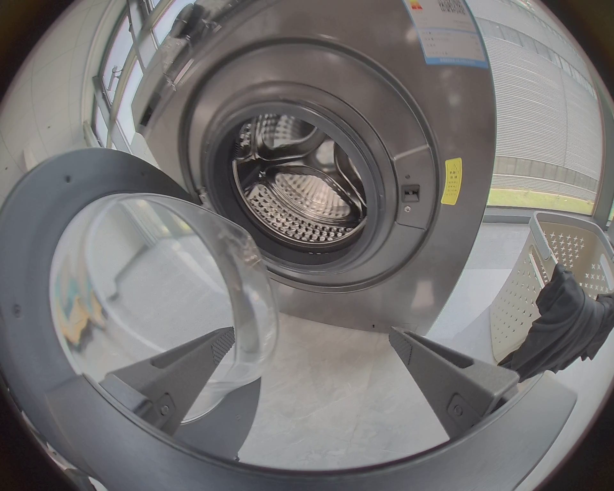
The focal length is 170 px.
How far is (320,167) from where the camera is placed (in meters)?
0.48

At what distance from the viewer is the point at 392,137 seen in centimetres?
13.9

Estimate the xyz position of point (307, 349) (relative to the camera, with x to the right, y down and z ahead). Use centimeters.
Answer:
(-0.1, 35.2, 50.9)

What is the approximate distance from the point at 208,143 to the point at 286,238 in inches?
10.59

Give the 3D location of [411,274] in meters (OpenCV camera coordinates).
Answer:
(0.175, 0.048, 0.249)

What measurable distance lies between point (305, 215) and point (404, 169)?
440 millimetres

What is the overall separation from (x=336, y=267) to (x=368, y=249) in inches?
3.07

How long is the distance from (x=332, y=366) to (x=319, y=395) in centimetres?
9.6

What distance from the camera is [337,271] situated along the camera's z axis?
1.047 feet

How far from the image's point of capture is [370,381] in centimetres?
37.0

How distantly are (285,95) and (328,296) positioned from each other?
1.290ft

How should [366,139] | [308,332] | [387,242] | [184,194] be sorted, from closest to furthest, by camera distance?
[366,139] < [387,242] < [184,194] < [308,332]

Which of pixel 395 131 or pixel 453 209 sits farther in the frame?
pixel 453 209

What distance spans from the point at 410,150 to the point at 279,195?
1.654 ft

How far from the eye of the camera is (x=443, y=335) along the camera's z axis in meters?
0.38

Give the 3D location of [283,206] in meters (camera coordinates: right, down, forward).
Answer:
(-0.087, -0.141, 0.580)

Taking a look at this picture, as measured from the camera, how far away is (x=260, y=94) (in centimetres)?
14.6

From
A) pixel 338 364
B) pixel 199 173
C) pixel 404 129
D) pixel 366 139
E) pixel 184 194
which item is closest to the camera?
pixel 404 129

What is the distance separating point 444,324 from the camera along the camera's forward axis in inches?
15.83

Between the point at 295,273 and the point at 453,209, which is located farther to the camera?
the point at 295,273

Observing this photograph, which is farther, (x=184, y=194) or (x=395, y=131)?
(x=184, y=194)

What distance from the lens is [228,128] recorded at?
0.19 metres

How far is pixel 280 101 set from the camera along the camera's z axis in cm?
14.8
